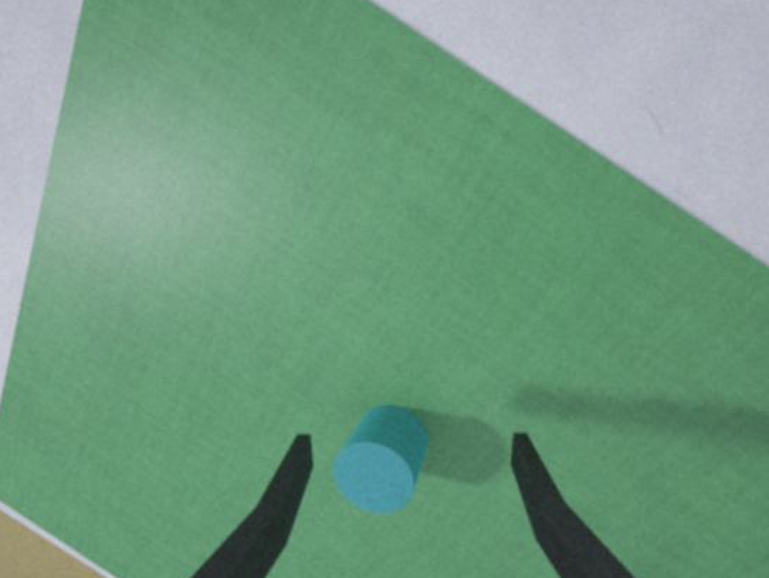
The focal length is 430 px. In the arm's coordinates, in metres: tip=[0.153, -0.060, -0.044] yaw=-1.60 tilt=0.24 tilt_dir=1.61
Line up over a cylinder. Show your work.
Cylinder: pixel (382, 459)
Going straight down, the gripper lands at: (437, 384)
Offset right in the picture ≈ -0.015 m
Offset up in the picture ≈ -0.017 m
Picture right, in the arm's axes = (cos(yaw), sin(yaw)) = (cos(-1.60), sin(-1.60)) = (-0.029, -1.000)
Picture up, in the arm's axes = (-sin(yaw), cos(yaw)) = (1.000, -0.029)
Move = offset right · picture right + offset up · picture up = -0.015 · (-0.029, -1.000) + (-0.017) · (1.000, -0.029) = (-0.017, 0.015) m
New position = tip + move = (0.153, -0.060) + (-0.017, 0.015) = (0.136, -0.045) m
Distance to move = √((-0.017)² + 0.015²) = 0.023 m
Lined up before the move (within 0.02 m)? 0.023 ≥ 0.02, so no
